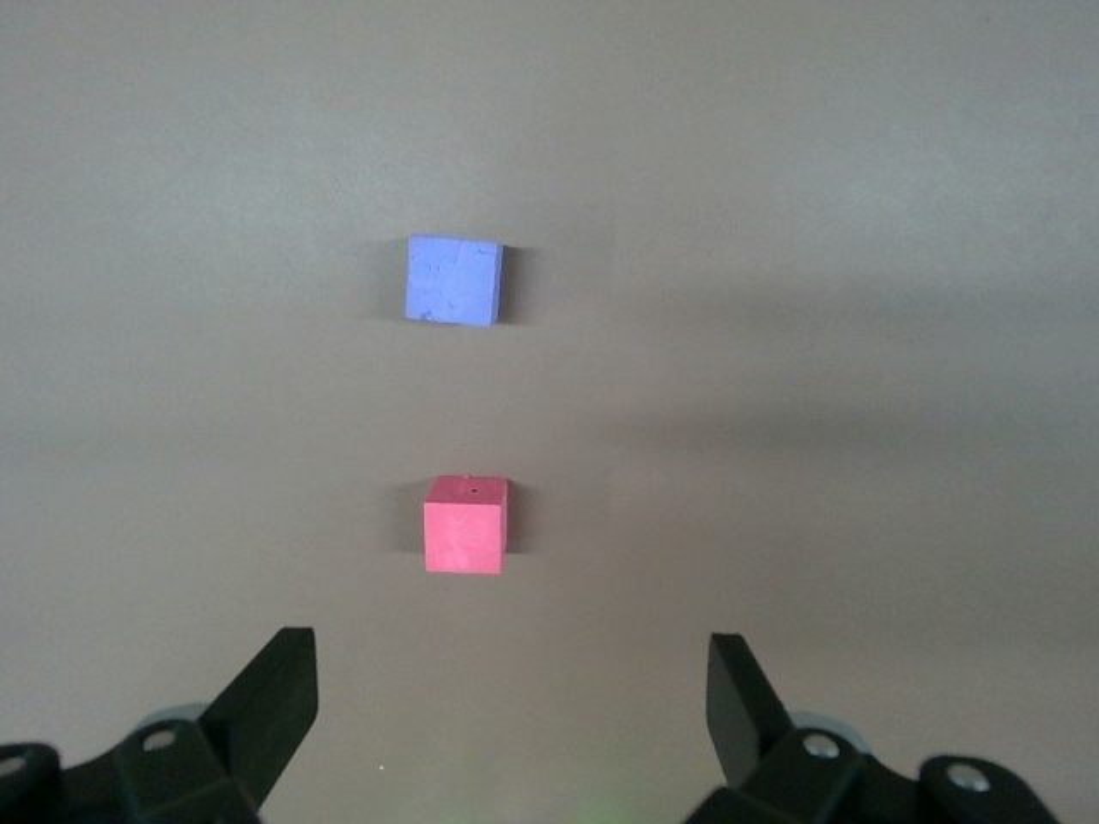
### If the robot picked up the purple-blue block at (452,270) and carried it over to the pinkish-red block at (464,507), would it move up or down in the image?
down

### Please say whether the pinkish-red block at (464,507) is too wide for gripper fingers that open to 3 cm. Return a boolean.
true

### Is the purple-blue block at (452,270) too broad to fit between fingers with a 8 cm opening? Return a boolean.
false

